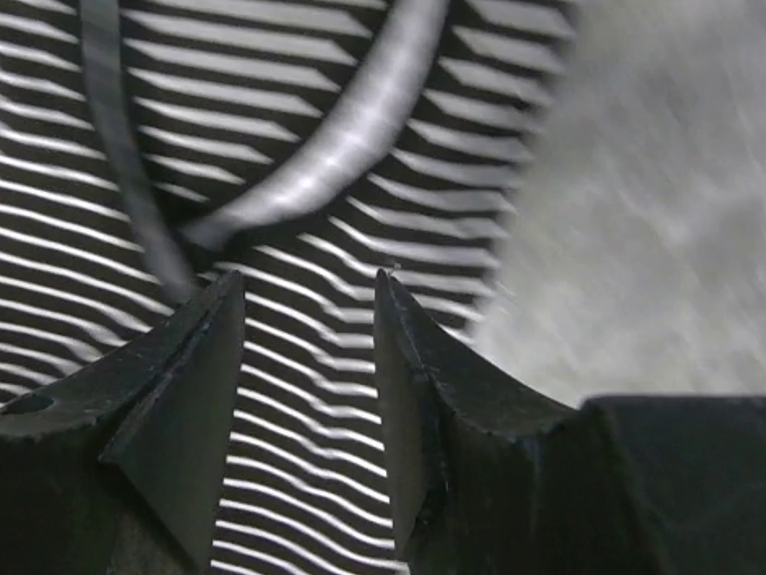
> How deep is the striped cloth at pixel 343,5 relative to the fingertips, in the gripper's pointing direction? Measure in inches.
3.7
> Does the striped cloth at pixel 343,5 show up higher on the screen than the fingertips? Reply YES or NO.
YES
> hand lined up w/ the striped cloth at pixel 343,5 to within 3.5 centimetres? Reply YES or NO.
YES
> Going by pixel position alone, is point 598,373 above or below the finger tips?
below
